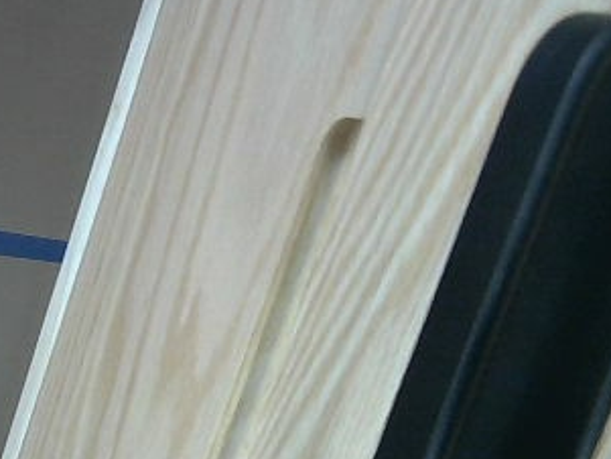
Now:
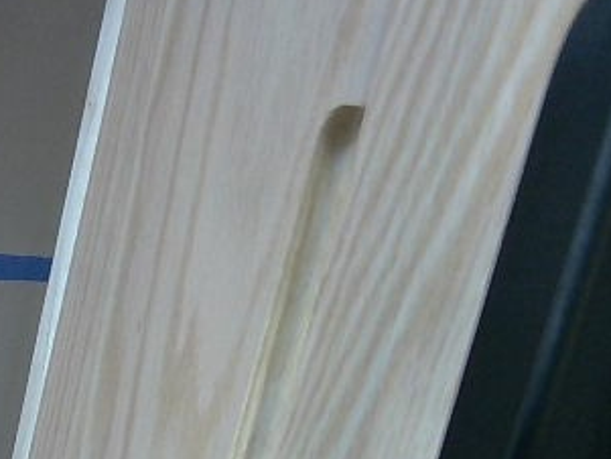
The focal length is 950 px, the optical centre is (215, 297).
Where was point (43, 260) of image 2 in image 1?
[59, 243]
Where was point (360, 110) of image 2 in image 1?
[359, 122]
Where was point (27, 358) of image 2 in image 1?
[36, 332]
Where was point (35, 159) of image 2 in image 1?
[61, 152]
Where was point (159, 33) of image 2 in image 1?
[185, 48]
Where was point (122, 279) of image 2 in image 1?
[134, 261]
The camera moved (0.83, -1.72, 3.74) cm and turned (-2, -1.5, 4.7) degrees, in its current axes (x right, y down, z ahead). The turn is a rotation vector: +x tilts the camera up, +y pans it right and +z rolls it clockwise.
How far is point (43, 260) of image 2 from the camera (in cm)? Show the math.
Same point in image 1: (59, 243)
Lens distortion: small
Without the rotation = (59, 243) rotated by (2, 1.5, -4.7) degrees = (79, 222)
Shift in y = 222 - 260 = -38 px
Pixels from centre = 222 - 297 = -75 px
Depth = (focal length * move down - pixels from centre * move ahead) / shift = (950 * (-1.72) - (-75) * 3.74) / (-38) = (-1634 - (-280.5)) / (-38) = -1353.5 / (-38) = 35.6 cm
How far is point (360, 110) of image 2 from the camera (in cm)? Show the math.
Same point in image 1: (359, 122)
Lens distortion: small
Without the rotation = (359, 122) rotated by (2, 1.5, -4.7) degrees = (369, 74)
Shift in y = 74 - 110 = -36 px
Pixels from centre = 74 - 297 = -223 px
Depth = (focal length * move down - pixels from centre * move ahead) / shift = (950 * (-1.72) - (-223) * 3.74) / (-36) = (-1634 - (-834.02)) / (-36) = -799.98 / (-36) = 22.2 cm
